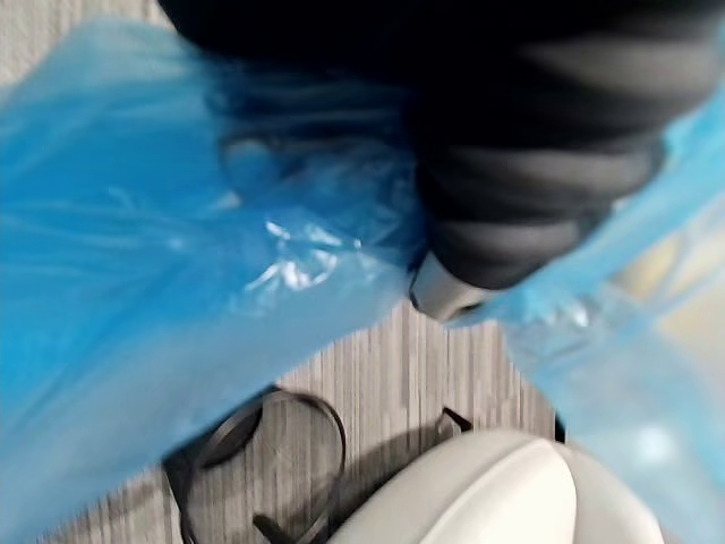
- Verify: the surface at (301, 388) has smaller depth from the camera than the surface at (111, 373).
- No
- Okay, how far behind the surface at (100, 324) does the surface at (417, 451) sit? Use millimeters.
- The surface at (417, 451) sits 899 mm further back.
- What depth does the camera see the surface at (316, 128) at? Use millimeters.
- I'd estimate 87 mm.
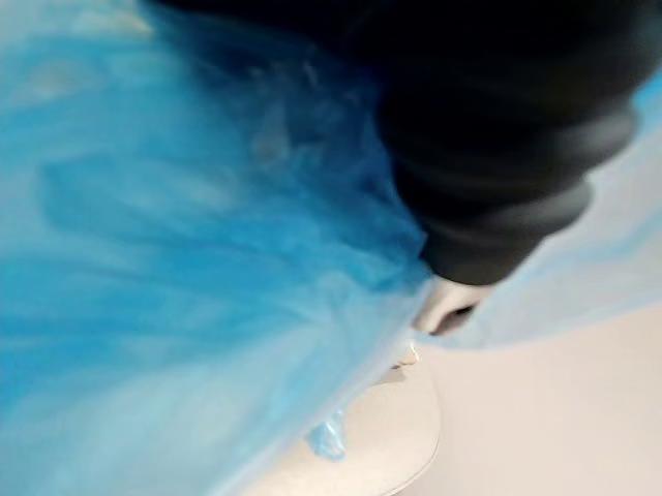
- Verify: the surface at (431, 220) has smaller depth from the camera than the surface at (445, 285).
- Yes
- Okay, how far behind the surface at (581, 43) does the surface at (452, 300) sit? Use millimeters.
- The surface at (452, 300) sits 62 mm further back.
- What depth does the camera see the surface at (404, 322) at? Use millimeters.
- I'd estimate 130 mm.
